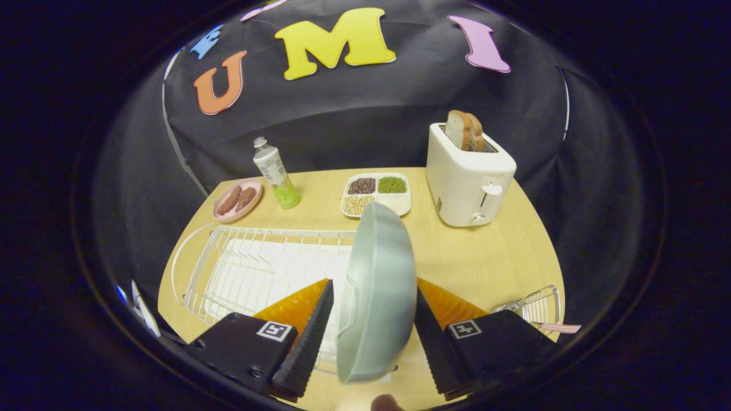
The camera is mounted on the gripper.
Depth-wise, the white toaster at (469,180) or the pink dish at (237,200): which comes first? The white toaster sits closer.
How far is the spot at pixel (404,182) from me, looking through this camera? That's 51.3 centimetres.
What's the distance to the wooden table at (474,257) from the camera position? 32.6 centimetres from the camera.
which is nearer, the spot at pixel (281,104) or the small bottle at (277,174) The small bottle at (277,174).
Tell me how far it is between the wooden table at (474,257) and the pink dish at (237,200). The distance is about 72.8 centimetres.
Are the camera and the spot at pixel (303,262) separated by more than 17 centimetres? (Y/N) Y.
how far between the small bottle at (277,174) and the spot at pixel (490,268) Close to 52.9 centimetres.
